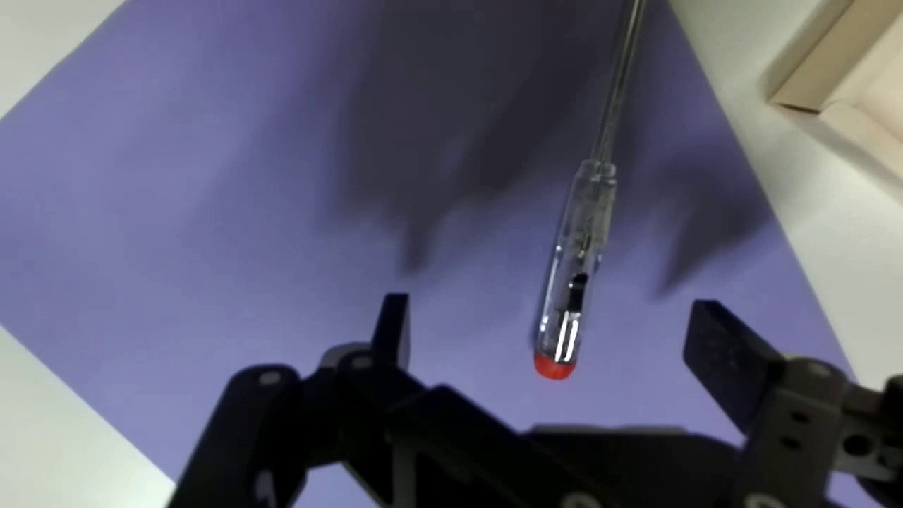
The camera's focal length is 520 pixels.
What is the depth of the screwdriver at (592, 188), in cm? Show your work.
True size ≈ 1.4 cm
Edges: (573, 183), (615, 194)
Size in pixels = √((615 - 573)² + (194 - 183)²) = 43 px
Distance from the camera = focal length · true size / size in pixels = 520 · 1.4 / 43 = 16.9 cm
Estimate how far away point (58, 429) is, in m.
0.219
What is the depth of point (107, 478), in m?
0.228
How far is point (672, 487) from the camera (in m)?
0.084
